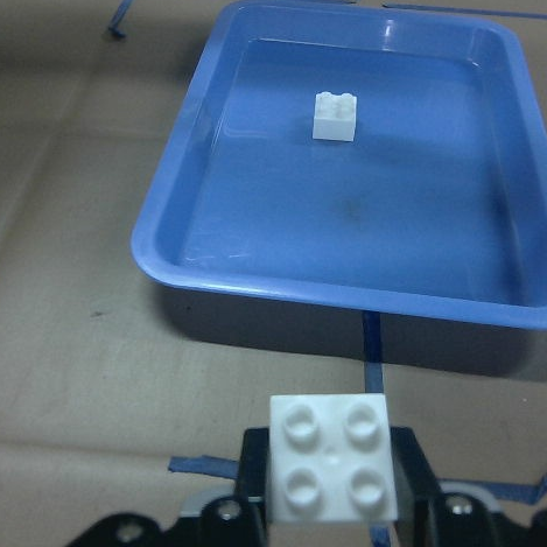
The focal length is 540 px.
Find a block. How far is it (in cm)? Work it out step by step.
Position in the image: (330, 444)
Edges: (330, 396), (332, 521)
Size in pixels = sqrt((332 - 330)**2 + (521 - 396)**2) = 125 px
Actual size ~ 3.1 cm
Distance = focal length * actual size / size in pixels = 540 * 3.1 / 125 = 13.4 cm
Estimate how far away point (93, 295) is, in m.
0.33
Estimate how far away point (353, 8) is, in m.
0.49
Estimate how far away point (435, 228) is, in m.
0.37
